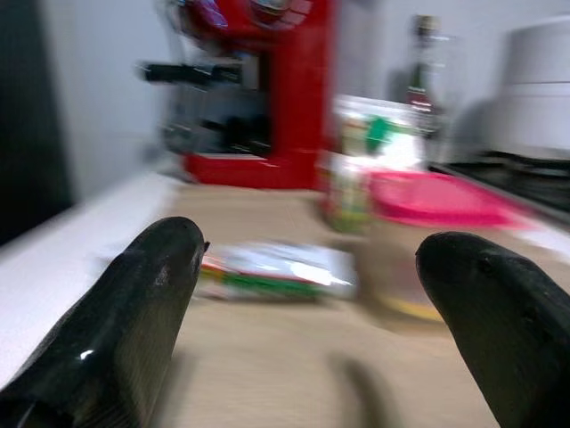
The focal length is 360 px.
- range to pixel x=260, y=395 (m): 0.142
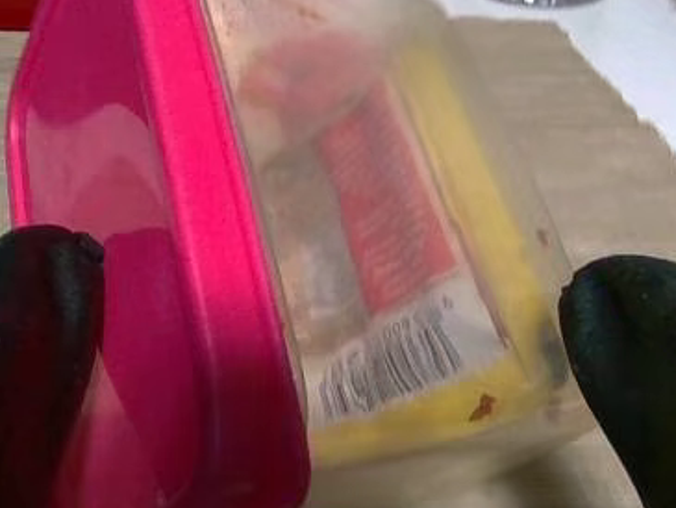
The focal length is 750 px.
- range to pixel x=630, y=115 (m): 0.266
